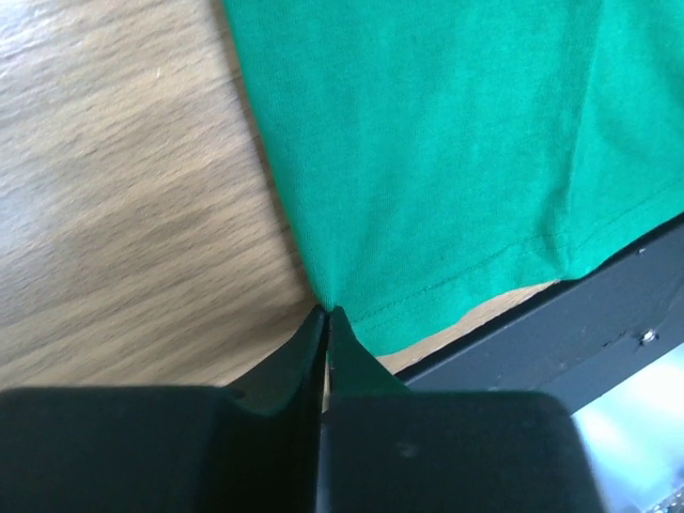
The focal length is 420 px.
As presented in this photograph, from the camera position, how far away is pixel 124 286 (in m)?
0.118

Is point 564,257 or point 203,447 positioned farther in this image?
point 564,257

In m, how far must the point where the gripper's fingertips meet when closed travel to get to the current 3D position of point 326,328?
0.026

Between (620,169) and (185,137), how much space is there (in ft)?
0.551

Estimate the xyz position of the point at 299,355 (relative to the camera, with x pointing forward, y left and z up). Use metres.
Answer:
(0.096, 0.010, -0.021)

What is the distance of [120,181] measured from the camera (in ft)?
0.342

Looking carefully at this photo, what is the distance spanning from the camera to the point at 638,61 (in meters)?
0.150

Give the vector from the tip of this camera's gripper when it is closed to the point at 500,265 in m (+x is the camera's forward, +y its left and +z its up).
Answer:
(0.020, -0.069, 0.017)

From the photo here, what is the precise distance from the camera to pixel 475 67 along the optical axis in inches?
5.01

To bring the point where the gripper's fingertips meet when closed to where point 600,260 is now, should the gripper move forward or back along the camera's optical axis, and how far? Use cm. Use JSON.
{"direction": "forward", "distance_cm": 4.1}

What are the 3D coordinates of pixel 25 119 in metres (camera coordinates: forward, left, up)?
(0.090, 0.070, 0.031)

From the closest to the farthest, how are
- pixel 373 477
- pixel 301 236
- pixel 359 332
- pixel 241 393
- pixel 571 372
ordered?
1. pixel 373 477
2. pixel 241 393
3. pixel 301 236
4. pixel 359 332
5. pixel 571 372

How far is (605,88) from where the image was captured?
15.0 centimetres

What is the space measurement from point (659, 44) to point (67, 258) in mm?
206

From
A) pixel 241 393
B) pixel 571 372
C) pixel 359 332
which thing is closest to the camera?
pixel 241 393

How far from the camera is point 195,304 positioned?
0.130m

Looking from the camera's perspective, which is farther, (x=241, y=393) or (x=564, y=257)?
(x=564, y=257)

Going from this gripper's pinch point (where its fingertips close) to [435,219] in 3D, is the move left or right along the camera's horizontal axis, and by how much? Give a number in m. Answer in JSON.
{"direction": "right", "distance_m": 0.038}

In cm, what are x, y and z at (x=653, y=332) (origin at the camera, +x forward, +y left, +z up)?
(27.2, -20.3, -4.7)

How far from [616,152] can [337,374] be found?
6.01 inches

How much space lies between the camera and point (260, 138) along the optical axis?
11.3cm

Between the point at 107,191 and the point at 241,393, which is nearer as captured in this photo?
the point at 241,393

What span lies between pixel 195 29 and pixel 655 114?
0.172 metres

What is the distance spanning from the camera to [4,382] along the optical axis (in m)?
0.118

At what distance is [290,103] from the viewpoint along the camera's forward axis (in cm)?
11.0

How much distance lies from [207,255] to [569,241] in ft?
0.473
